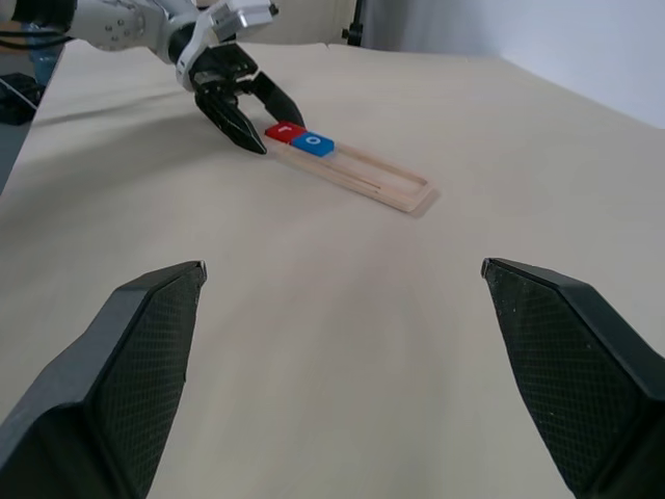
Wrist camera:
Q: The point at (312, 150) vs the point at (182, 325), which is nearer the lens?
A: point at (182, 325)
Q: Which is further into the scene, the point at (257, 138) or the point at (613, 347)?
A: point at (257, 138)
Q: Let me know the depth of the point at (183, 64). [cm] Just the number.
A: 38.0
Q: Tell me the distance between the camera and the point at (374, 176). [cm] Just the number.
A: 37.9
